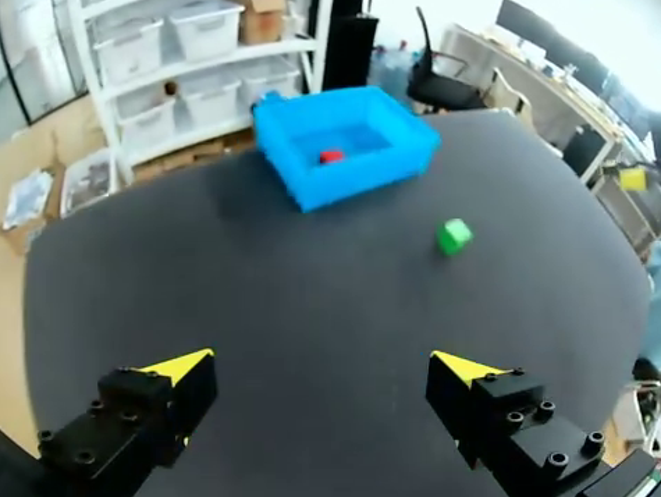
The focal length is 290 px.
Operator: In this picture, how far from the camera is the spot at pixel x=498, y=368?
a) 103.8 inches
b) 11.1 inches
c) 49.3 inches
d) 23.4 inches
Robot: b)
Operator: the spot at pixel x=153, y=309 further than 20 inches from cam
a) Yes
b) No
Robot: b)
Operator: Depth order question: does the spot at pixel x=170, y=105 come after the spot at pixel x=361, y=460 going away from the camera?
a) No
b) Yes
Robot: b)
